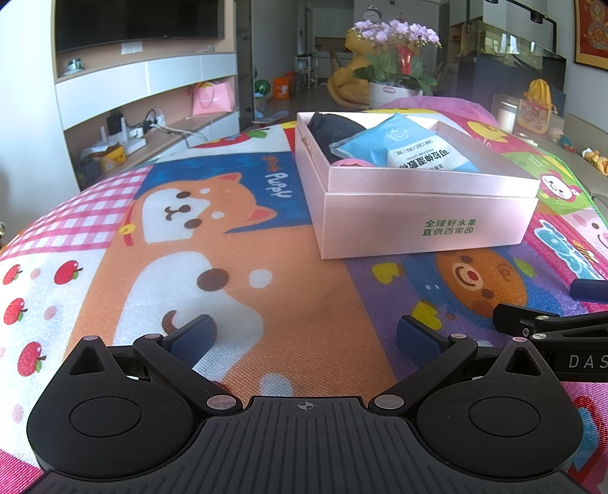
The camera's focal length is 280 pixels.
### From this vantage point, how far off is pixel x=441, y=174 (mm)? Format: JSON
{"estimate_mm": 166}

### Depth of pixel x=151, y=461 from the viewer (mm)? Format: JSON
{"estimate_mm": 38}

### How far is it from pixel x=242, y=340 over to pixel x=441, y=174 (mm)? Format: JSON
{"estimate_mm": 159}

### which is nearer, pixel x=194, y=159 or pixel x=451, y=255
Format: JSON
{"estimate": "pixel x=451, y=255"}

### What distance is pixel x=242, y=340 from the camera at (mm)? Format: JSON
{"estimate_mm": 147}

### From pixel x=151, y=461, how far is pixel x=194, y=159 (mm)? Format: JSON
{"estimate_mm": 381}

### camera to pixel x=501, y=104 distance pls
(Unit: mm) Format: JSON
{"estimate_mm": 691}

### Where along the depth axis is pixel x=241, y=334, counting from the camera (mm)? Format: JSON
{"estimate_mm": 150}

